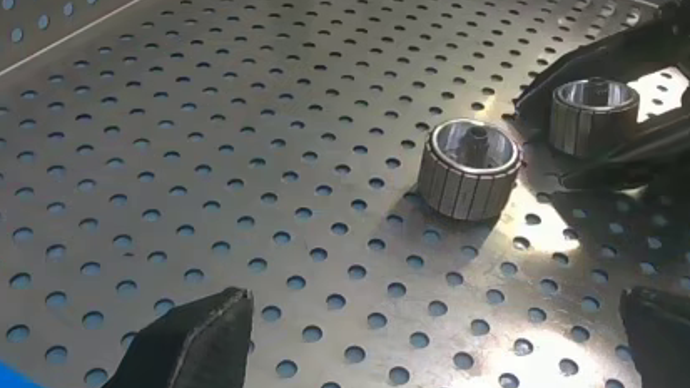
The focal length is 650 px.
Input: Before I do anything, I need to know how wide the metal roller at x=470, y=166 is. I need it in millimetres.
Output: 33 millimeters
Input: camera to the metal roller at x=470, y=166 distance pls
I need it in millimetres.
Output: 241 millimeters
